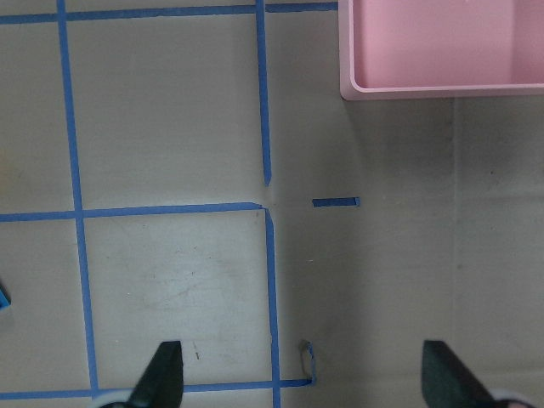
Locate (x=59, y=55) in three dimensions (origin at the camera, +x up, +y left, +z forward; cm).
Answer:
(18.3, 26.2, 48.1)

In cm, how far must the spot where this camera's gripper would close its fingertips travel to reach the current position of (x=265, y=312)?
36.6

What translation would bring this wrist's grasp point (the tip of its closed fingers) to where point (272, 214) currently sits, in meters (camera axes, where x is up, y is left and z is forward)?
(0.046, 0.015, 0.344)

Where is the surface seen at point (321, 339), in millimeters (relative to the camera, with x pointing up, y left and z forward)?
(-177, -63, 521)

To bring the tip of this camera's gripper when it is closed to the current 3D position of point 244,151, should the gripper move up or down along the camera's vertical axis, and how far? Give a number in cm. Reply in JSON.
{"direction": "up", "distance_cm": 12.5}

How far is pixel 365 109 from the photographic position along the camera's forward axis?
49.3cm

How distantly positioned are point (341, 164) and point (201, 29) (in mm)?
239

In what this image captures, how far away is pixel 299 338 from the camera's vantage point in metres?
0.52

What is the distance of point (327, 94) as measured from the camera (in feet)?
1.61

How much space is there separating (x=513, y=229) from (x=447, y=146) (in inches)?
5.54

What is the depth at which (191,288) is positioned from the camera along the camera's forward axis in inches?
20.13

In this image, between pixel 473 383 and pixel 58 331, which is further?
pixel 58 331

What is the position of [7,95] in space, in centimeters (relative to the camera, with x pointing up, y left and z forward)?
(13.6, 32.9, 48.4)

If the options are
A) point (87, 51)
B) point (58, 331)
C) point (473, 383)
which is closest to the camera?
point (473, 383)

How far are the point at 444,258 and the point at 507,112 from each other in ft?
0.66

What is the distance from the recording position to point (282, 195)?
0.50 meters

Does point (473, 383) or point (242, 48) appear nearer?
point (473, 383)

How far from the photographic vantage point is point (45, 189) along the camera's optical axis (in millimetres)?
495

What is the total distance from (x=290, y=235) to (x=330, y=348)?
16.1 centimetres

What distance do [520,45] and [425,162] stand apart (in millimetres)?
184

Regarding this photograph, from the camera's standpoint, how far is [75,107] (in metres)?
0.49

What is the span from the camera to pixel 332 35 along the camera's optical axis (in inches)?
19.08

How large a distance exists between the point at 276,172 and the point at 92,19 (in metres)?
0.29

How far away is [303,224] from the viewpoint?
506 mm

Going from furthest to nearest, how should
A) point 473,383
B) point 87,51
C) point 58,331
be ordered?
1. point 58,331
2. point 87,51
3. point 473,383

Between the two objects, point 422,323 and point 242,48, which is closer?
point 242,48

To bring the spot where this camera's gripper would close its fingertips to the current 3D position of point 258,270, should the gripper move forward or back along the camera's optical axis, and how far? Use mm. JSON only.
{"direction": "forward", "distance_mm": 351}
